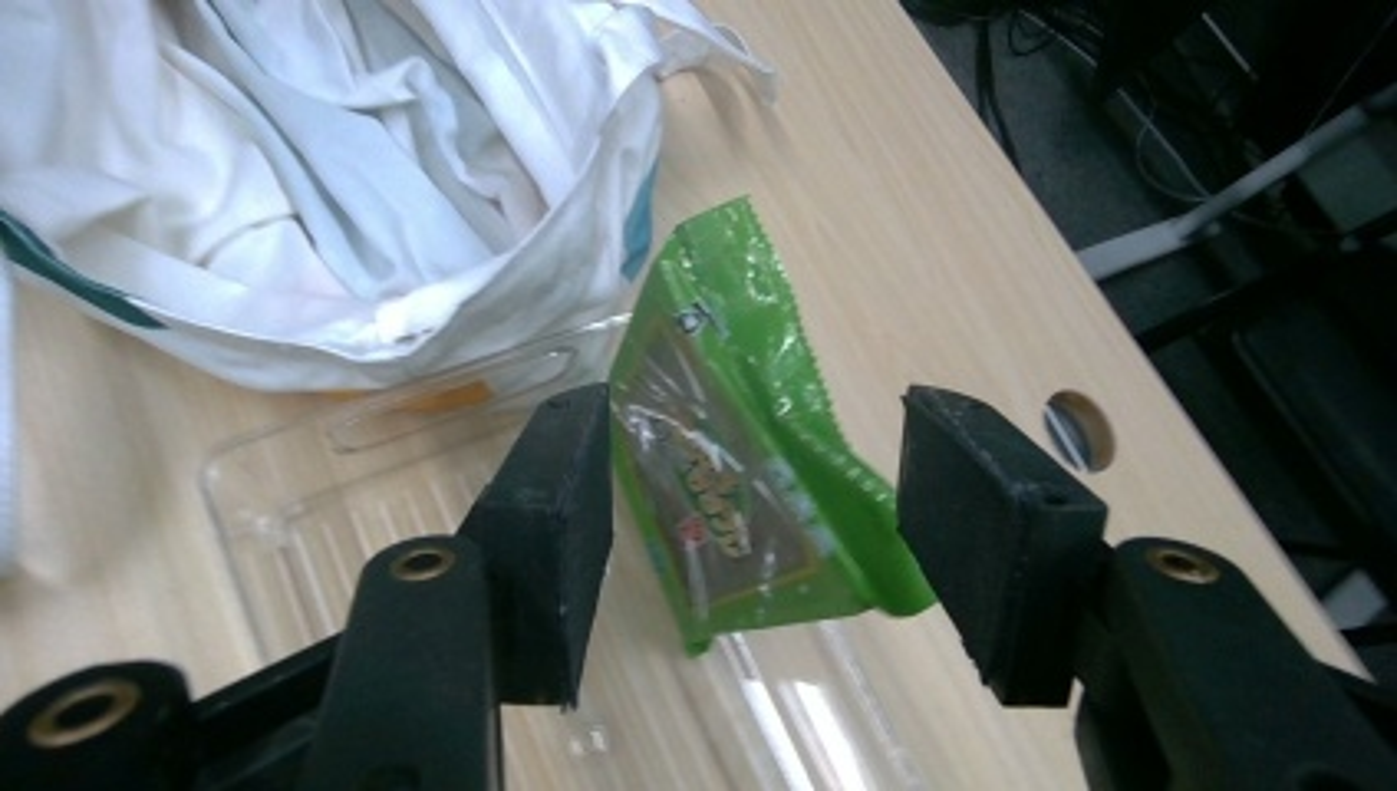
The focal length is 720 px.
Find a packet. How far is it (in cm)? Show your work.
Pixel: (762, 509)
Edge pixels: (659, 255), (809, 618)
Apparent size = sqrt((809 - 659)**2 + (618 - 255)**2) = 393 px
Real size ~ 10.8 cm
Distance from the camera = focal length * real size / apparent size = 720 * 10.8 / 393 = 19.8 cm
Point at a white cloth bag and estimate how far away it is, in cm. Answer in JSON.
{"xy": [327, 182], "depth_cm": 29.1}
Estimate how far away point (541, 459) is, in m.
0.08
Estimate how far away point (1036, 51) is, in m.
1.58
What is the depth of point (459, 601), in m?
0.06
